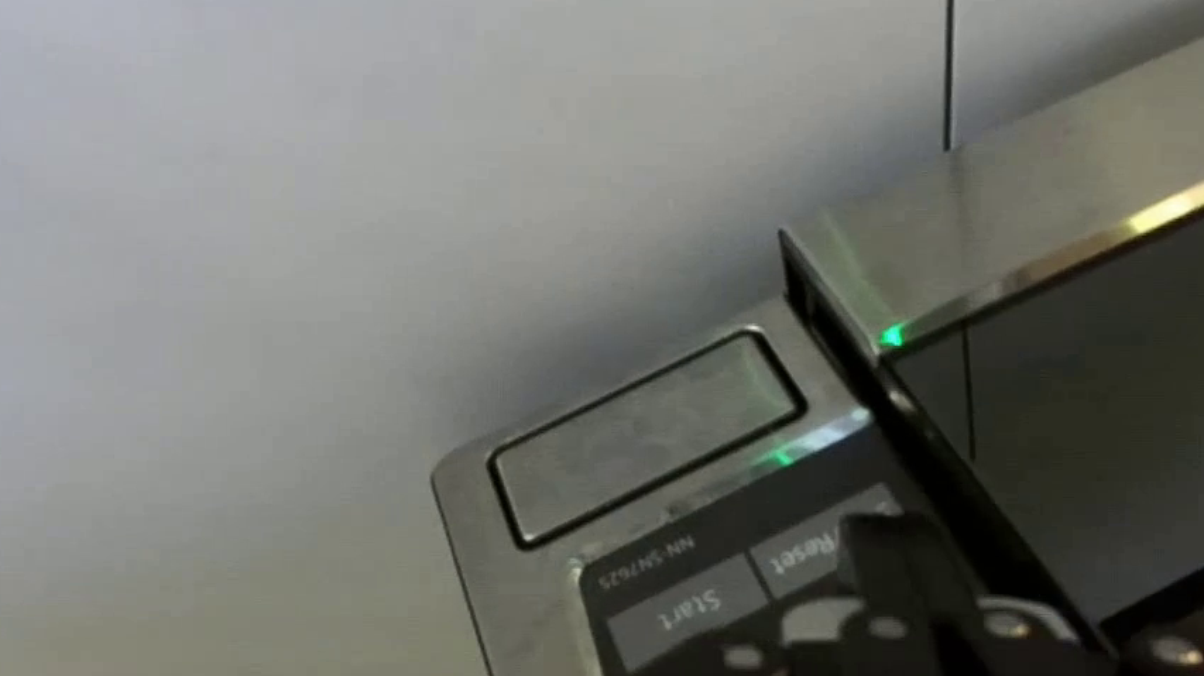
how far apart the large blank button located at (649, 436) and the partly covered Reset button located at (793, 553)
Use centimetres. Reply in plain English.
Straight-line distance, the large blank button located at (649, 436) to the partly covered Reset button located at (793, 553): 4.2 centimetres.
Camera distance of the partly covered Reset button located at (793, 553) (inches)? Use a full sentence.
The partly covered Reset button located at (793, 553) is at a depth of 7.6 inches.
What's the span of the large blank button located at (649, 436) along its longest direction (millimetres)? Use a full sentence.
Measured along its longest side, the large blank button located at (649, 436) is about 65 millimetres.
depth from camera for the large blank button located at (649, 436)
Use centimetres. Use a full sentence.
The large blank button located at (649, 436) appears at a camera distance of 21.4 centimetres.
